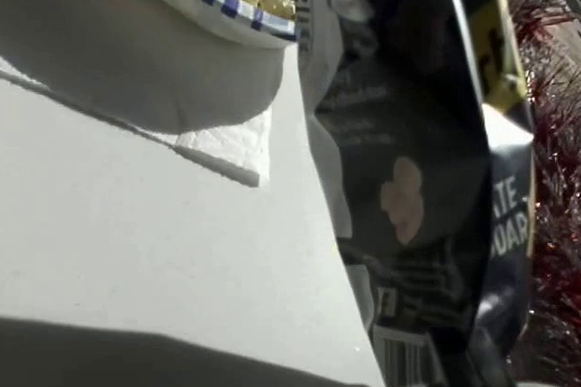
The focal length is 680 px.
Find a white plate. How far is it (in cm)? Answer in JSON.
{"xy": [230, 17], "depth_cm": 25.3}
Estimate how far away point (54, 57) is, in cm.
23.7
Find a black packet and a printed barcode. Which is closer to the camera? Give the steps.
Black packet: at (420, 124), depth ~ 14.0 cm
Printed barcode: at (403, 350), depth ~ 16.2 cm
Depths: 14.0 < 16.2
Answer: black packet
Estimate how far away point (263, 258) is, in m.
0.255
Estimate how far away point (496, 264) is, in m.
0.144
